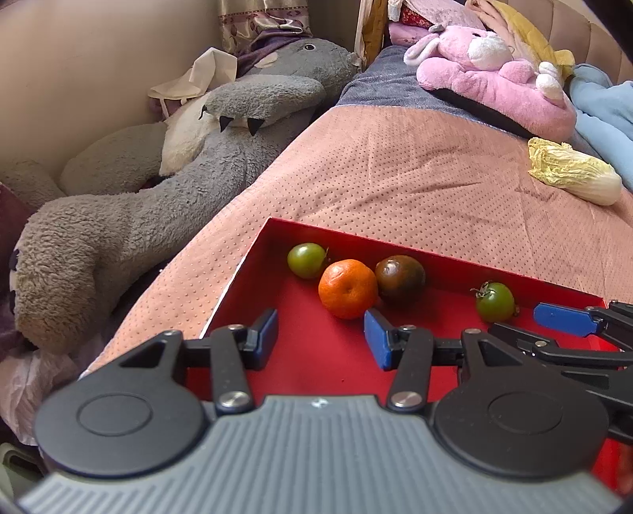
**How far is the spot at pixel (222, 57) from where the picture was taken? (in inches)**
33.7in

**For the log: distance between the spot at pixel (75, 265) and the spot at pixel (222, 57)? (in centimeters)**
85.1cm

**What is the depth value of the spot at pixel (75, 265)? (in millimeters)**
383mm

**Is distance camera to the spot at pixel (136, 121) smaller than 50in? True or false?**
true

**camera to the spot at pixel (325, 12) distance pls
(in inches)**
44.8in

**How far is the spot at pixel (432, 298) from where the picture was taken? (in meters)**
0.216m

